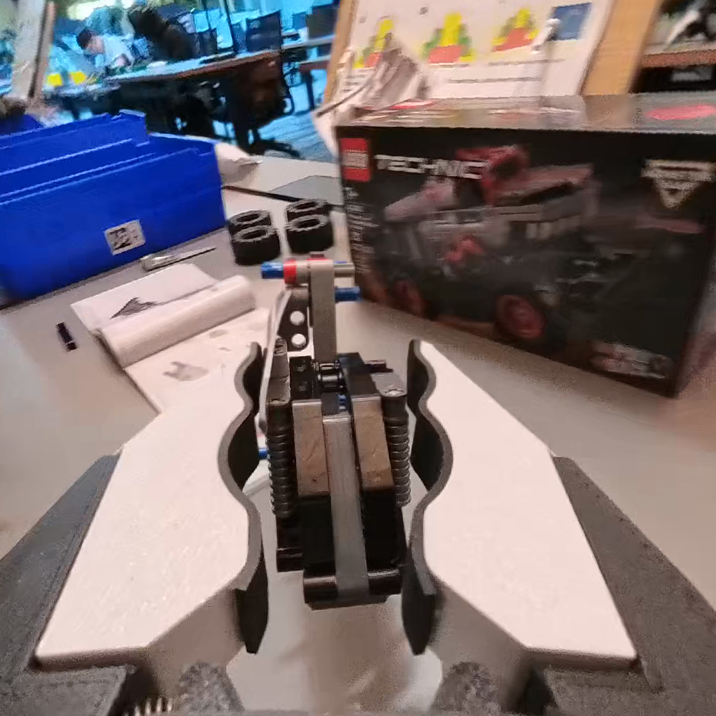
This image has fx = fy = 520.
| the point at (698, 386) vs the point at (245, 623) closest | the point at (245, 623) |
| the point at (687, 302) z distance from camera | 10.9 inches |
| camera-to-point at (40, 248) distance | 21.9 inches |
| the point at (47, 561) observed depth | 2.7 inches |
